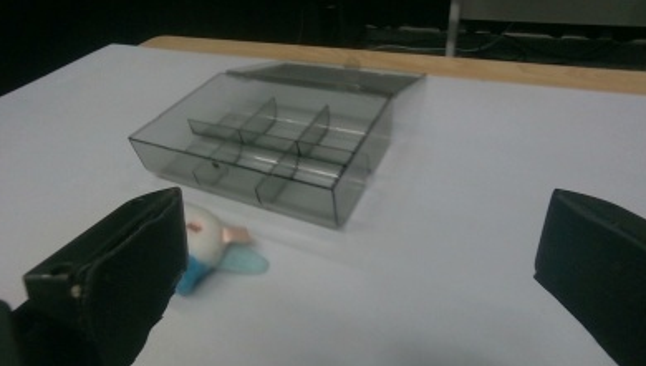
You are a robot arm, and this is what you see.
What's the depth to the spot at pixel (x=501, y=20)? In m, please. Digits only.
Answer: 1.490
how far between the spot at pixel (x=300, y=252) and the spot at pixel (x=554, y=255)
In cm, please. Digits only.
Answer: 17.6
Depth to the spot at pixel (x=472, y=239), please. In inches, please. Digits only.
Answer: 9.2
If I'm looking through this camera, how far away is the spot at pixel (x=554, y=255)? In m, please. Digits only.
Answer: 0.081
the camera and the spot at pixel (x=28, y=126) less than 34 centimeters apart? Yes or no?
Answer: No.
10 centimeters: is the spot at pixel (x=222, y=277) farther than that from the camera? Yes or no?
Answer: Yes.
